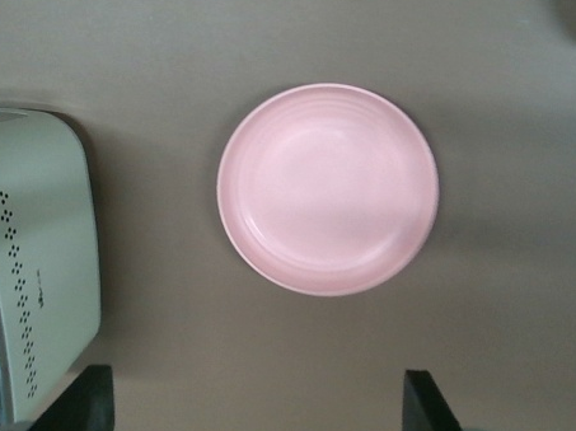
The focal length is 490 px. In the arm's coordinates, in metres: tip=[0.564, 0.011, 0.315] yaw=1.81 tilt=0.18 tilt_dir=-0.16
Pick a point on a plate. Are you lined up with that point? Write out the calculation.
Plate: at (329, 178)
Where the gripper would land: (302, 192)
Error right in the picture ~ 0.026 m
Error up in the picture ~ 0.014 m
Picture right, in the arm's axes = (cos(yaw), sin(yaw)) = (cos(1.81), sin(1.81)) = (-0.237, 0.972)
Picture up, in the arm's axes = (-sin(yaw), cos(yaw)) = (-0.972, -0.237)
Move = error right * picture right + error up * picture up = 0.026 * (-0.237, 0.972) + 0.014 * (-0.972, -0.237) = (-0.020, 0.022) m
New position = tip + move = (0.564, 0.011) + (-0.020, 0.022) = (0.544, 0.033) m
Length of the move = sqrt((-0.020)**2 + 0.022**2) = 0.030 m
Lined up (within 0.02 m)? 0.030 >= 0.02, so no
